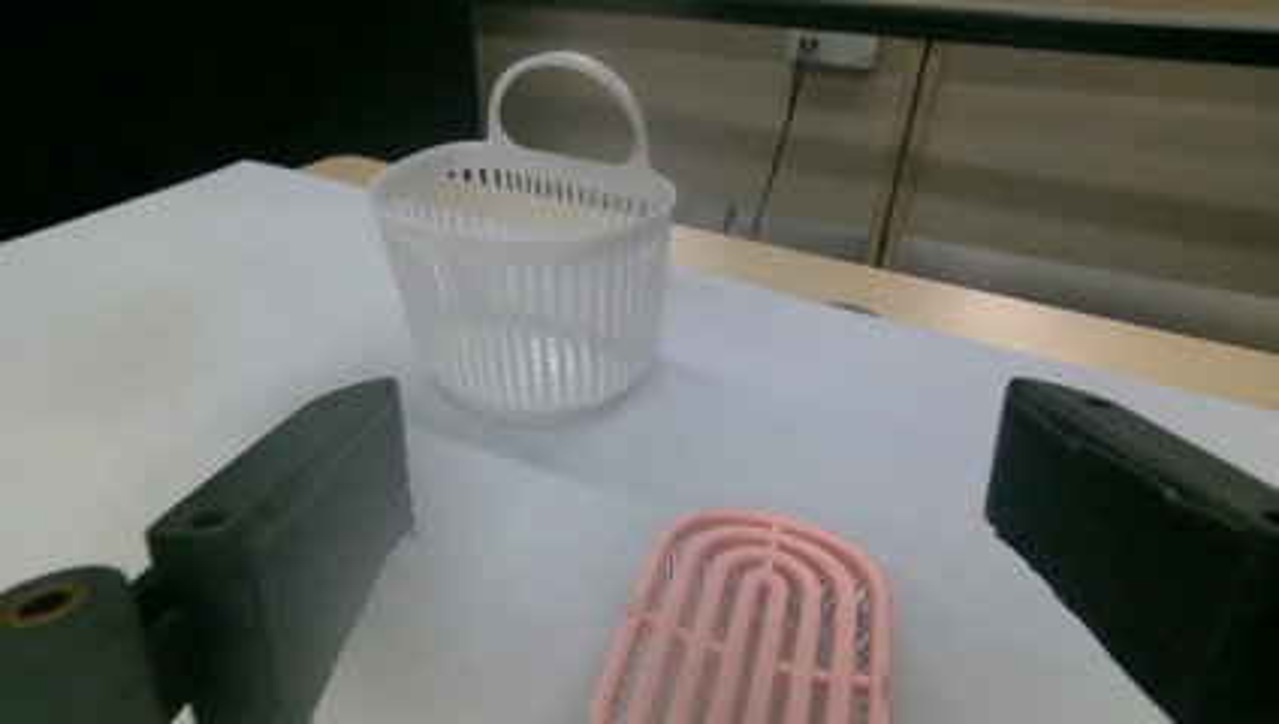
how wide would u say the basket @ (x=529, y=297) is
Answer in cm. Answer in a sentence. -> The basket @ (x=529, y=297) has a width of 12.9 cm.
